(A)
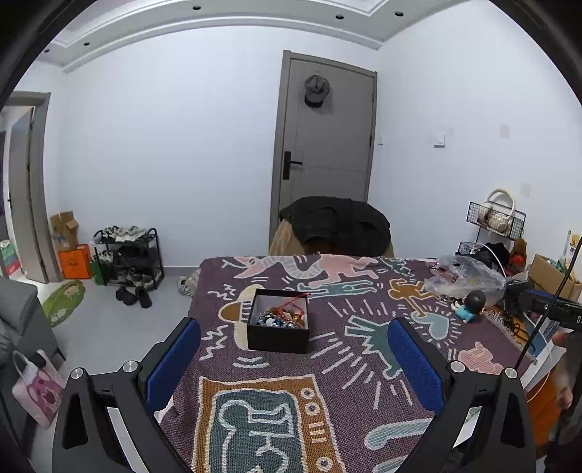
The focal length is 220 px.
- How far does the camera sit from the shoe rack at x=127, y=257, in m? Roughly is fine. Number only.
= 1.5
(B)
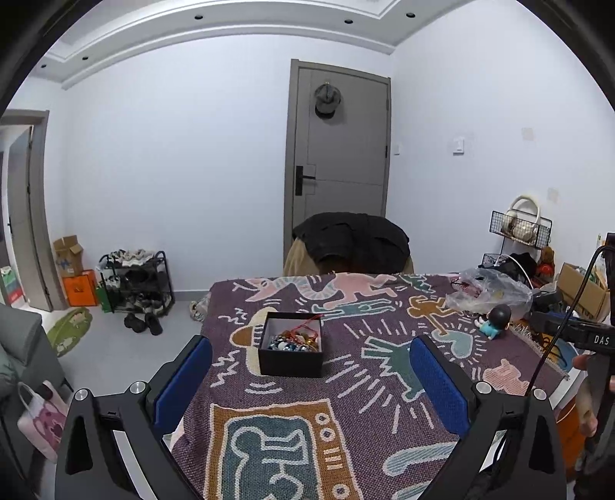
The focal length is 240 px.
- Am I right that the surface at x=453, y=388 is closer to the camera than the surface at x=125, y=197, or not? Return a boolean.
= True
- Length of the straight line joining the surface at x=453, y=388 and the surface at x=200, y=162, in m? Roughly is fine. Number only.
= 1.9
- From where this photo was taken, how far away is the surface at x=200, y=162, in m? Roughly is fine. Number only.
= 1.5
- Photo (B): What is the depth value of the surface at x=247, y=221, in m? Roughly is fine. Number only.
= 1.8
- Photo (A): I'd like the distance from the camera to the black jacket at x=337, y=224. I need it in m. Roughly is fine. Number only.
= 0.9
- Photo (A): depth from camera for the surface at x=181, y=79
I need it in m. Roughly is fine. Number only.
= 1.2
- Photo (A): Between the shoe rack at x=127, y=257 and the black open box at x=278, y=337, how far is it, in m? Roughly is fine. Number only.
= 1.8
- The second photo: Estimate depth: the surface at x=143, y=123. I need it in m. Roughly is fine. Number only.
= 1.3
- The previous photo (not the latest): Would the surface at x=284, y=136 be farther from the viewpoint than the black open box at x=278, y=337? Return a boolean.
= True
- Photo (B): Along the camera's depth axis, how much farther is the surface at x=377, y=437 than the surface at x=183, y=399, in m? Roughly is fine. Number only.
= 0.2
